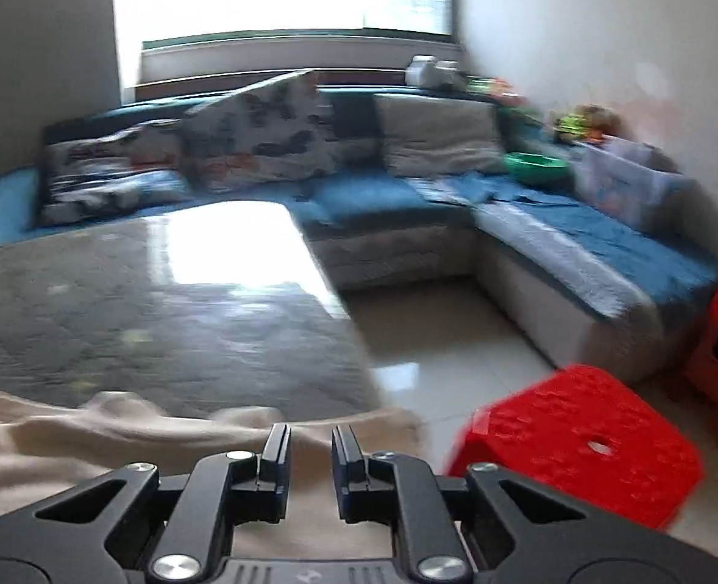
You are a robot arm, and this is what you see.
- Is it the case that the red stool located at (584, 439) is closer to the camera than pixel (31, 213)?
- yes
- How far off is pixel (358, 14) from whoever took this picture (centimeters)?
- 247.4 centimeters
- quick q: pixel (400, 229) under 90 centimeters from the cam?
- no
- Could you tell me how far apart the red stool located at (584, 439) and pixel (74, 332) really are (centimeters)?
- 56.5 centimeters
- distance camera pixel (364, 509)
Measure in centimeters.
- 9.8 centimeters
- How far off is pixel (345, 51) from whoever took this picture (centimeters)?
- 246.3 centimeters
